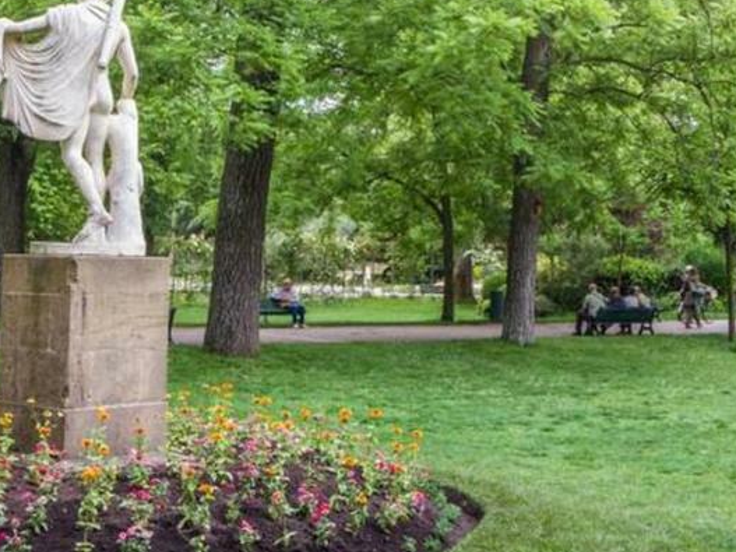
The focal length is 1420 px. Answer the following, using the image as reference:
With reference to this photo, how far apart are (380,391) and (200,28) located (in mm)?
5458

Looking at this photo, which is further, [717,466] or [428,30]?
[428,30]

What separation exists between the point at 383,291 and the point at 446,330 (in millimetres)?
21286

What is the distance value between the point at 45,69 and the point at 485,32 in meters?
7.26

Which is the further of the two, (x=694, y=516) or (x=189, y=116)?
(x=189, y=116)

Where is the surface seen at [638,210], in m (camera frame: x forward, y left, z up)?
(36.55, -7.02, 1.70)

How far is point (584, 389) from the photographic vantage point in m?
19.8

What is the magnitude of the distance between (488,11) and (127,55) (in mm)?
6546

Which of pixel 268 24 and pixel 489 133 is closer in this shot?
pixel 268 24

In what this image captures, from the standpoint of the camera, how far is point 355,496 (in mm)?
9340

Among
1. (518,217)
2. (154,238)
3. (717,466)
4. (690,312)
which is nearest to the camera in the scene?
(717,466)

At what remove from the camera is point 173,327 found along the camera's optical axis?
2585cm

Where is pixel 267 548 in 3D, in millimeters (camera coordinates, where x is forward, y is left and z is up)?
(8678, 595, -1615)

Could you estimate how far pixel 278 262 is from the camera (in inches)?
1745

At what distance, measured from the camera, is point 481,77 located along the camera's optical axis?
17.9 meters

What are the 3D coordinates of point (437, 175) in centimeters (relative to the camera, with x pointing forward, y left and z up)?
(2729, -135, 194)

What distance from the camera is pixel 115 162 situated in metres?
10.6

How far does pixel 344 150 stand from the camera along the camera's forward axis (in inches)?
961

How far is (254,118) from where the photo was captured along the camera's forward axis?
16614 millimetres

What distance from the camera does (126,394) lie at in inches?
396

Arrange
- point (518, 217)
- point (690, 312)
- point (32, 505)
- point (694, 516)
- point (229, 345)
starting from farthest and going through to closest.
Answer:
point (690, 312) > point (518, 217) > point (229, 345) > point (694, 516) > point (32, 505)

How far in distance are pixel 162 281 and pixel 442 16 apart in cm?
727

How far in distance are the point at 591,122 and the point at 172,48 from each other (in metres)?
10.9
